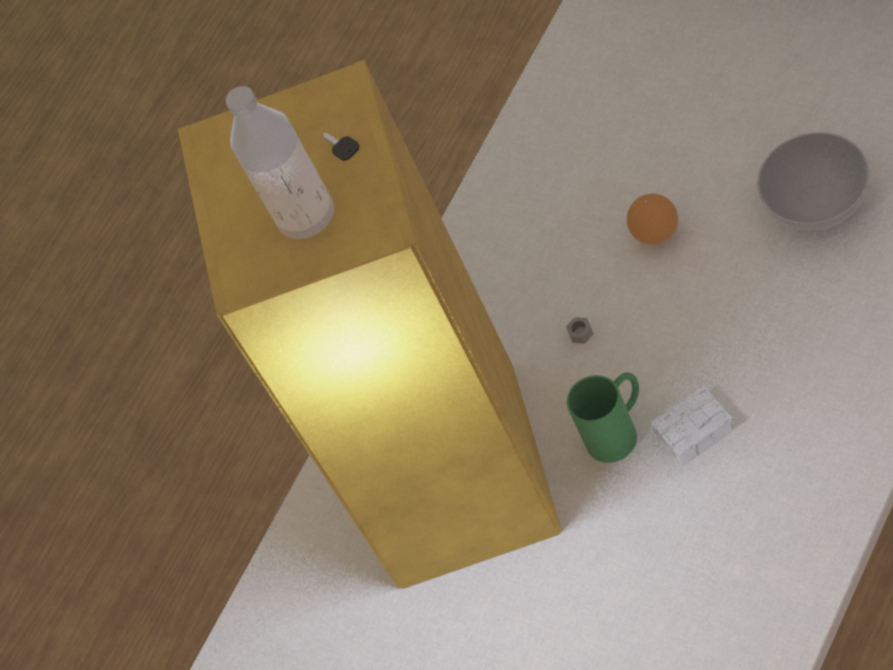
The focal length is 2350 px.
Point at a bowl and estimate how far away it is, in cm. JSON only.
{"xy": [814, 181], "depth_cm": 329.9}
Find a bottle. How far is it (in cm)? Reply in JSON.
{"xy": [278, 167], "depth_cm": 250.0}
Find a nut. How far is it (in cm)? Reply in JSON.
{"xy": [582, 335], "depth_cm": 325.4}
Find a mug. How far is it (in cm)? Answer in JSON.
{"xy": [604, 416], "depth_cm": 306.4}
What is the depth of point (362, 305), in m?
2.62
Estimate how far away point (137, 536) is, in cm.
411.2
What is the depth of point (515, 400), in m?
3.12
